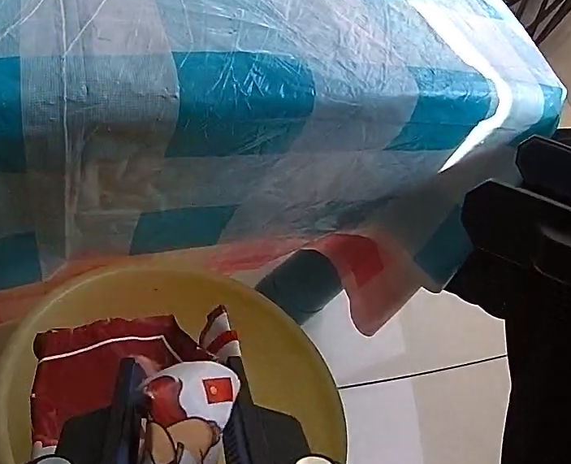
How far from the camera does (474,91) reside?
23.3 cm

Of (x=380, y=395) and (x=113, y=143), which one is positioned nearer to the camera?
(x=113, y=143)

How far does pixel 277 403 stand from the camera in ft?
1.167

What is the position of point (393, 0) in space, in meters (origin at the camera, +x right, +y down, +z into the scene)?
(0.064, -0.124, 0.249)

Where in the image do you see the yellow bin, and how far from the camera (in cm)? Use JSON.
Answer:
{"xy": [306, 362], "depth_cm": 33.0}

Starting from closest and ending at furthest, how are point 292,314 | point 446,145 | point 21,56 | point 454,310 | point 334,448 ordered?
point 21,56
point 446,145
point 334,448
point 292,314
point 454,310

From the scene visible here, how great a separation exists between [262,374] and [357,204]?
0.484 ft

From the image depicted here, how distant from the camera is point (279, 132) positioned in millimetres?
199

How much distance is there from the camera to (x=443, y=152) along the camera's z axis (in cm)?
26.8

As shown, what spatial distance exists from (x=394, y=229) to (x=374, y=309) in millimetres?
89

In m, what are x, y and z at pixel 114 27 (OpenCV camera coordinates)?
(-0.060, -0.077, 0.166)

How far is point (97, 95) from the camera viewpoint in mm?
153

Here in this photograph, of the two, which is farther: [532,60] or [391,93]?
[532,60]

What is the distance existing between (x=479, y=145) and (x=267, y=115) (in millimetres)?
151

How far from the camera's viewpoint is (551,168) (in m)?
0.173

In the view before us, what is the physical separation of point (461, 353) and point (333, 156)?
589mm

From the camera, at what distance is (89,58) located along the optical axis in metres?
0.155

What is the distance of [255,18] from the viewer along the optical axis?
19.7 cm
